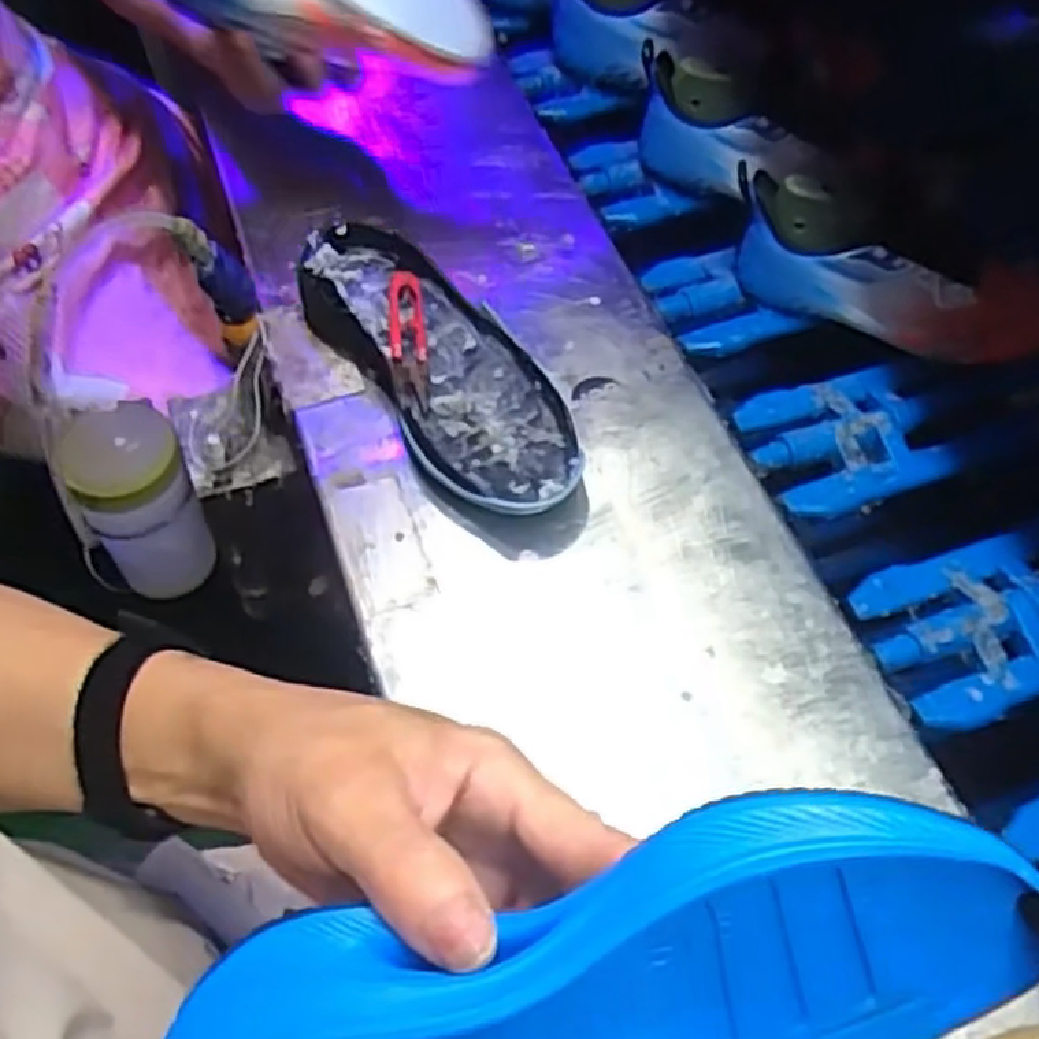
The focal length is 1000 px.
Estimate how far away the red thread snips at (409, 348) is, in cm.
60.0
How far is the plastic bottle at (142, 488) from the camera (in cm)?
66.4
